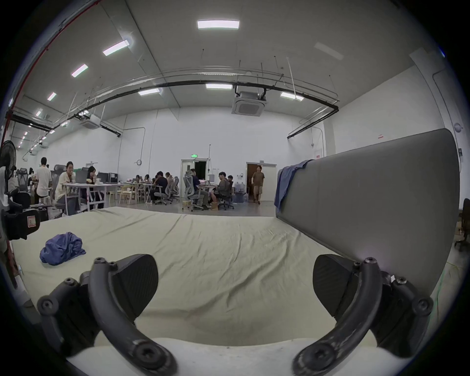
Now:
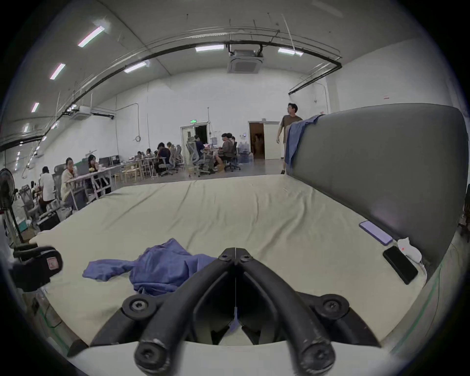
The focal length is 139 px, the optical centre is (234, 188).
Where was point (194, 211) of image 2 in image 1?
[177, 243]
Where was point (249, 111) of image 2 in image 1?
[248, 152]
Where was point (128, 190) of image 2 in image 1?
[119, 211]
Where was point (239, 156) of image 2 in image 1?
[234, 196]
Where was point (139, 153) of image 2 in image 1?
[137, 176]
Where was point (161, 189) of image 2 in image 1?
[150, 217]
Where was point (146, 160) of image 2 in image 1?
[143, 185]
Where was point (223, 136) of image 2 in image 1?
[220, 174]
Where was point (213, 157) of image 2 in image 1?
[208, 194]
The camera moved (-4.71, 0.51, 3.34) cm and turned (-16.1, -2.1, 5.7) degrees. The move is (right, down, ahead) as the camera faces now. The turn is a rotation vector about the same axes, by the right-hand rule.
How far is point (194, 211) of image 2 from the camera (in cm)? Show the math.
Match in image 1: (177, 243)
Lens distortion: too large to triangulate
Depth by eye: about 70.4 cm
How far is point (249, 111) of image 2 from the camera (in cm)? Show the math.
Match in image 1: (248, 152)
Lens distortion: too large to triangulate
Depth by eye: about 649.1 cm
